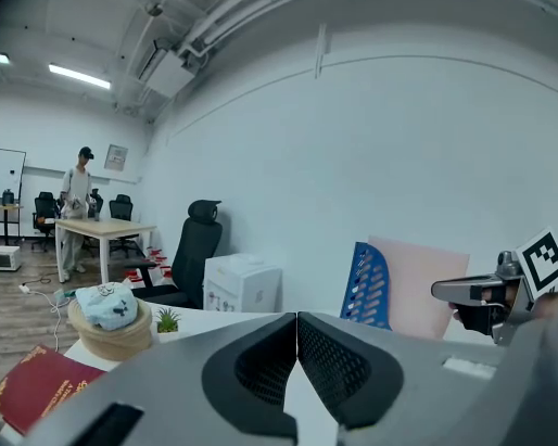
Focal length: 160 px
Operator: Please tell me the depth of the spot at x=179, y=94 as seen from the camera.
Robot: 238.4 cm
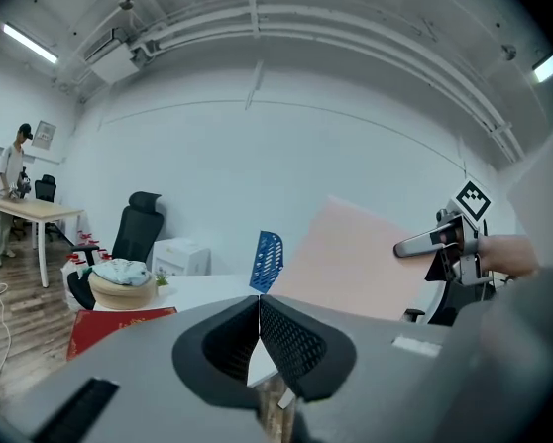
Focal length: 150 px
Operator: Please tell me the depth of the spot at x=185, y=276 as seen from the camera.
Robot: 65.7 cm
